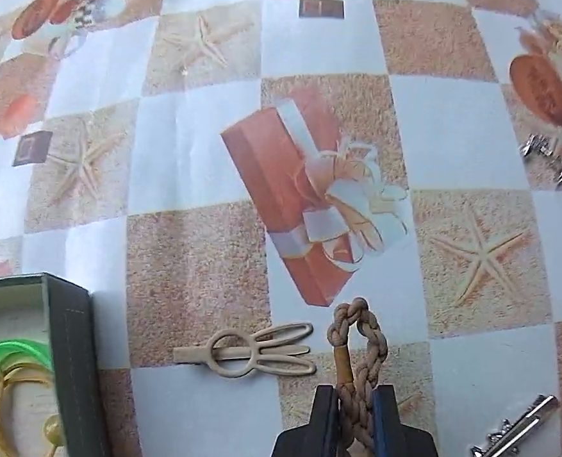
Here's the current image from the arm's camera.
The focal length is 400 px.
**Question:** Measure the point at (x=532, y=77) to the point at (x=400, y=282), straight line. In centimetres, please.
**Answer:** 15.6 centimetres.

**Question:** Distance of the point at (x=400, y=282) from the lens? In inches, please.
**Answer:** 6.3 inches.

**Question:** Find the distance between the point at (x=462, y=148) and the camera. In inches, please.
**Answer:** 6.9 inches.

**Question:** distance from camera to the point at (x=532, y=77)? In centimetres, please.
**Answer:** 19.1 centimetres.

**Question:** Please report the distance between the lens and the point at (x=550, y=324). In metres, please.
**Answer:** 0.148 metres.

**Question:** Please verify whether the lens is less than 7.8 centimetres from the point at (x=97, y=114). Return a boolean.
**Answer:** False

